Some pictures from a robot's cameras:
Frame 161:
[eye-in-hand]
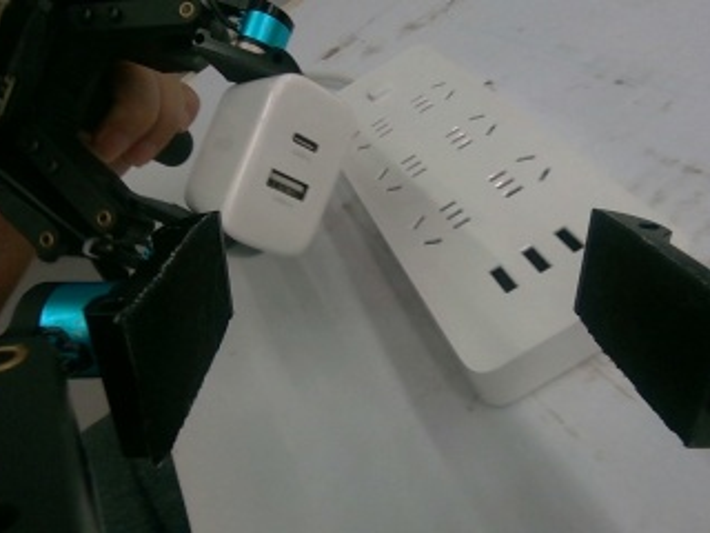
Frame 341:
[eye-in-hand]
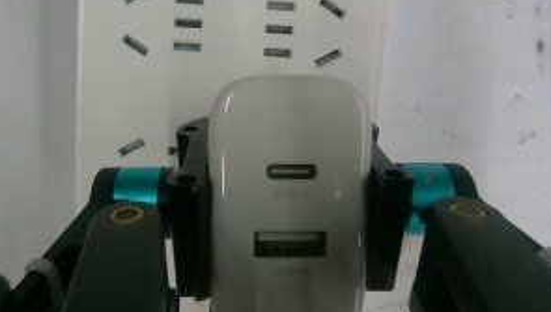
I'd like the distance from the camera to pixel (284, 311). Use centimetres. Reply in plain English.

Close to 6.7 centimeters.

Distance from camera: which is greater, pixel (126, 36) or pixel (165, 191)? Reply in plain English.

Pixel (126, 36) is further away.

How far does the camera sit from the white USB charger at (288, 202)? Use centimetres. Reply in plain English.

About 6.5 centimeters from the camera.

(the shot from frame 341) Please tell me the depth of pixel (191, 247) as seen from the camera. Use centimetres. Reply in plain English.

It's 6.7 centimeters away.

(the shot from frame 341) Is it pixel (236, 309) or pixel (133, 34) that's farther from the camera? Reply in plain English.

Pixel (133, 34) lies farther out.

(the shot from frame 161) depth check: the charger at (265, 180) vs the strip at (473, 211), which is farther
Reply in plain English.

the strip

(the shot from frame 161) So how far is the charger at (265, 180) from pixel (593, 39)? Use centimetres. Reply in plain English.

approx 24.9 centimeters

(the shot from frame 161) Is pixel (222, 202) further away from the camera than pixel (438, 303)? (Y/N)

N

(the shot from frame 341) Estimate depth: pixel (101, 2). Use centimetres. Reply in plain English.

The depth is 10.9 centimeters.

